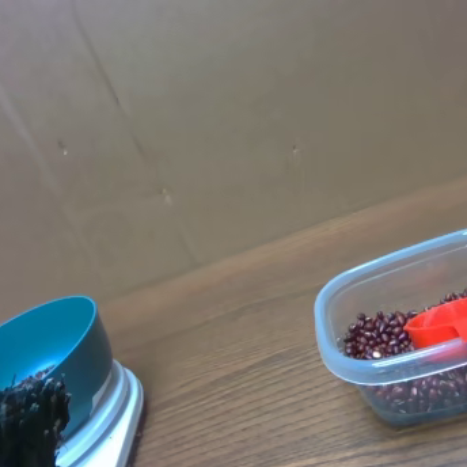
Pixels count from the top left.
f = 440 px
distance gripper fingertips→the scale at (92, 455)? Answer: approx 31.4cm
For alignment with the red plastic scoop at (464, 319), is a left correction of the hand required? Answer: No
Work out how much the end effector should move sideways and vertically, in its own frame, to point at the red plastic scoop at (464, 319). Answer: The gripper should go 11.0cm right and 8.2cm down.
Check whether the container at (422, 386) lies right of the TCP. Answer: Yes
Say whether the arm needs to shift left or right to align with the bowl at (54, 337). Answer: That's left.
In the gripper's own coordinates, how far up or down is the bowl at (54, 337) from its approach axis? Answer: Go 19.9cm down.
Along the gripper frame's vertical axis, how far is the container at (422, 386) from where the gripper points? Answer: Shift 11.2cm down.
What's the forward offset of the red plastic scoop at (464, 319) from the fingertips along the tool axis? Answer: 15.2cm ahead.
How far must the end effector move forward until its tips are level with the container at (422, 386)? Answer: About 12.8cm along the axis.
